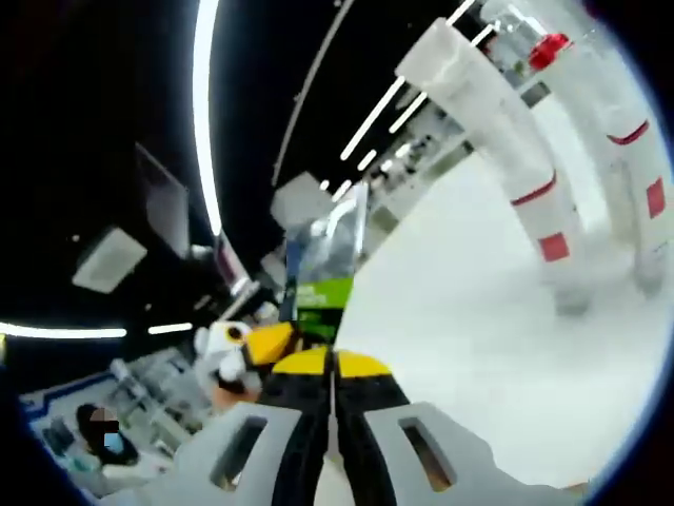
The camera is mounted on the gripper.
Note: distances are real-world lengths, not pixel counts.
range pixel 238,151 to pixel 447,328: 3.58 metres.
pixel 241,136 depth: 2.74 metres.
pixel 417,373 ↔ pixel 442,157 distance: 2.77 metres.
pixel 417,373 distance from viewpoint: 0.16 metres.
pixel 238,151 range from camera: 2.97 metres.
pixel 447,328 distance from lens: 0.18 metres.
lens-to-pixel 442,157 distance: 2.30 metres.
